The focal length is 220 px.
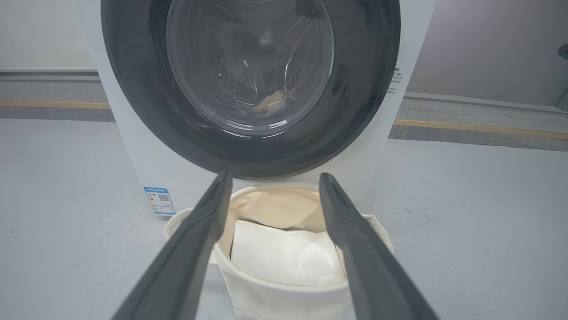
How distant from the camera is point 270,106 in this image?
1.550ft

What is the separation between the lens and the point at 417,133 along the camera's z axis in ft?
3.79

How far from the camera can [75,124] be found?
3.874ft

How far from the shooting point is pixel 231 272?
0.34 metres

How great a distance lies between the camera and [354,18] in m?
0.31

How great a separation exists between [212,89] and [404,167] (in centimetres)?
85.1

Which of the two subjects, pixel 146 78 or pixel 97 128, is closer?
pixel 146 78

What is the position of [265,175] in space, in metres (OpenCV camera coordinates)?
(-0.036, 0.047, 0.467)

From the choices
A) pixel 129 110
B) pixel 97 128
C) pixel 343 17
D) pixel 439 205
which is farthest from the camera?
pixel 97 128

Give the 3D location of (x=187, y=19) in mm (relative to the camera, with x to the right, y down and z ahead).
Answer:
(-160, -225, 360)

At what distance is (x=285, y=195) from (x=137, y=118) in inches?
14.15

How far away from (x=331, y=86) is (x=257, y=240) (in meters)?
0.37

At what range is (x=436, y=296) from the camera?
20.19 inches

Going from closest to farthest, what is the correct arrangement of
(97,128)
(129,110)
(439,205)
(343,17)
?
(343,17) → (129,110) → (439,205) → (97,128)

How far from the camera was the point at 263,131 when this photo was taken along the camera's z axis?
1.492 feet

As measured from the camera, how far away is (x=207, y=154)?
0.44 meters

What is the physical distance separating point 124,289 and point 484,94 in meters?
1.78

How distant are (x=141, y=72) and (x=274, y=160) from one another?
0.28m

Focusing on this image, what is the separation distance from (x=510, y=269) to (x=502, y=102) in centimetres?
106.9

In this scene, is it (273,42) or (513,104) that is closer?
(273,42)

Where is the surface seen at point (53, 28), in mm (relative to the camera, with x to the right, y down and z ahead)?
(-1376, -755, 1225)

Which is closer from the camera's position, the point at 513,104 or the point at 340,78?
the point at 340,78

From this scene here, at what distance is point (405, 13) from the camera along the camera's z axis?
0.33 metres
